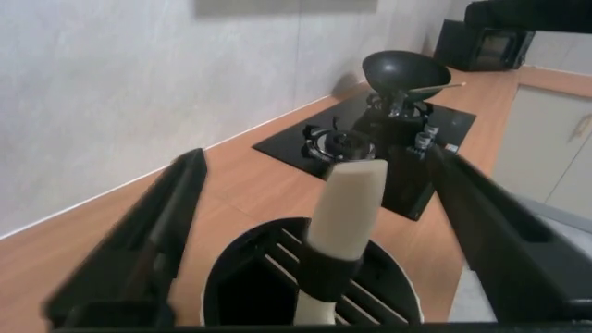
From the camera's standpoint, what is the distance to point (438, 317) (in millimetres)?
397

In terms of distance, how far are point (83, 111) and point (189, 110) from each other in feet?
0.691

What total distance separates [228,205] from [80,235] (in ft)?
0.760

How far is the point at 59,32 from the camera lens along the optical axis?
0.408 metres

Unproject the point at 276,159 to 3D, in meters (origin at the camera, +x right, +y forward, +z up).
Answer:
(-0.049, 0.720, 0.024)

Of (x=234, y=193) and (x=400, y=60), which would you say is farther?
(x=400, y=60)

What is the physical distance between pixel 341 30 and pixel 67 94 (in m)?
0.820

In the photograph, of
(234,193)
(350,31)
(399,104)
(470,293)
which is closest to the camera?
(234,193)

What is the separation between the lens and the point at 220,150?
731mm

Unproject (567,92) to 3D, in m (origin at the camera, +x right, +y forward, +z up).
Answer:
(1.248, 1.365, 0.356)

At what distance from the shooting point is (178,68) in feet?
1.920

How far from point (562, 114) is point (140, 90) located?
175.6cm

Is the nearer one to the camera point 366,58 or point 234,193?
point 234,193

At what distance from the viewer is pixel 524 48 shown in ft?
4.871

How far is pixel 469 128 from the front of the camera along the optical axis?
0.911m

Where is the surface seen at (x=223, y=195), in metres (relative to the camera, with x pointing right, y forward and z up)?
(-0.142, 0.581, -0.051)

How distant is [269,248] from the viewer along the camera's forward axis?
224mm

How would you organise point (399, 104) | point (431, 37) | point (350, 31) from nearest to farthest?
1. point (399, 104)
2. point (350, 31)
3. point (431, 37)

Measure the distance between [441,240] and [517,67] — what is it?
1.471 metres

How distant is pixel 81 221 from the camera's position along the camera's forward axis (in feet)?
1.566

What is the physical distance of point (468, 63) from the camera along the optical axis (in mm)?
1477

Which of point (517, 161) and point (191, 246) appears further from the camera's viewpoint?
point (517, 161)

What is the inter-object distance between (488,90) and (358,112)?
0.673 metres
